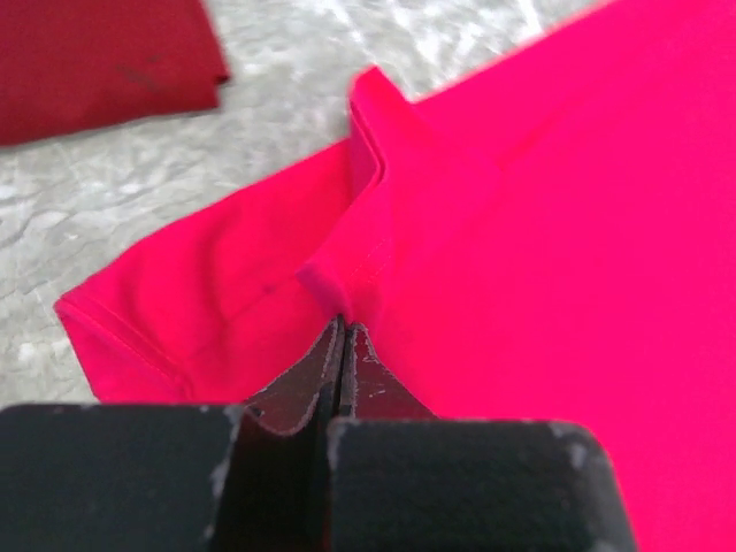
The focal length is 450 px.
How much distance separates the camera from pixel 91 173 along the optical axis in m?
0.224

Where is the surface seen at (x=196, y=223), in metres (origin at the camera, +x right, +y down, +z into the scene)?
(-0.083, -0.027, 0.220)

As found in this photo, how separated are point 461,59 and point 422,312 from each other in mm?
163

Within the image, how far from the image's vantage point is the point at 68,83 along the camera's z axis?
0.205 metres

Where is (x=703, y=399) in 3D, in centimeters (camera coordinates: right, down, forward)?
(22.3, 8.0, 29.5)

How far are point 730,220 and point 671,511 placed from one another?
20.4 cm

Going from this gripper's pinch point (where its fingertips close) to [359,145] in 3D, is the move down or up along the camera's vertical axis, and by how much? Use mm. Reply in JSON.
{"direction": "up", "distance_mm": 89}

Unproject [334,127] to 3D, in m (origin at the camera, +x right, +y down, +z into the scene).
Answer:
(-0.018, -0.087, 0.257)

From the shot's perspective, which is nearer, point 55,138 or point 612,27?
point 55,138

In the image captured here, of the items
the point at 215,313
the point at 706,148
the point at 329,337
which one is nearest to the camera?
the point at 329,337

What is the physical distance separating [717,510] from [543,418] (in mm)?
141

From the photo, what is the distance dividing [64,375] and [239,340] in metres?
0.085

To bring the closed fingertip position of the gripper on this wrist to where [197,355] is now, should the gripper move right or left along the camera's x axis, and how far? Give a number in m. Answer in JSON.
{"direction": "left", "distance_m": 0.071}

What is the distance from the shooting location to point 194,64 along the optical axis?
8.81 inches

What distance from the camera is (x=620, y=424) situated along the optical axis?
10.92 inches

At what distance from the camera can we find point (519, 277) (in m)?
0.269

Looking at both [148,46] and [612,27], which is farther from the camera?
[612,27]

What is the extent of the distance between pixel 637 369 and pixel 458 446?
307 millimetres

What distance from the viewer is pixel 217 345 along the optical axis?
210 mm

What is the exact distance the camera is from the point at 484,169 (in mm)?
257

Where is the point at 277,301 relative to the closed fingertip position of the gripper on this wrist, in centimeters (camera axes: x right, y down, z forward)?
(-3.8, -0.6, 7.2)

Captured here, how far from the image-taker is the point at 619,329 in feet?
0.936

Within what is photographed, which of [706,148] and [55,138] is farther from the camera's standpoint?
[706,148]

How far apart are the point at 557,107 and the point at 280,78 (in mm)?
173

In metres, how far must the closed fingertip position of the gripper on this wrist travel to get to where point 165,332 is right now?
0.099

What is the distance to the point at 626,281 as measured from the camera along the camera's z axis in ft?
0.954

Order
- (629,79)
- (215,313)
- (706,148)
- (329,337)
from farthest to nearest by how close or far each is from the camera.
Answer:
(706,148) > (629,79) > (215,313) > (329,337)
